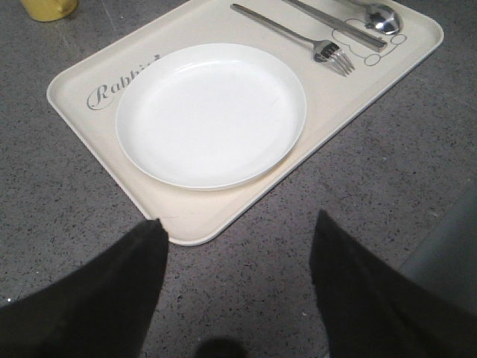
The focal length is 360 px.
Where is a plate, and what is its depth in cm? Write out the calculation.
Location: (214, 113)
Opposite edges: (116, 116), (305, 116)
Size in pixels = 305 - 116 = 189 px
Real size: about 18.1 cm
Depth = focal length * real size / size in pixels = 360 * 18.1 / 189 = 34.5 cm
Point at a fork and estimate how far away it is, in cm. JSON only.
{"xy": [326, 51], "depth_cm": 40.6}
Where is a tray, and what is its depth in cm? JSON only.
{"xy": [85, 92], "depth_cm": 40.3}
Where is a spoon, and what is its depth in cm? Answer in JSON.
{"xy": [381, 18], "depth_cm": 42.7}
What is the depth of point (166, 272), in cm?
28.6
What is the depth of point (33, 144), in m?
0.370
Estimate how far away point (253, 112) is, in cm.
36.7
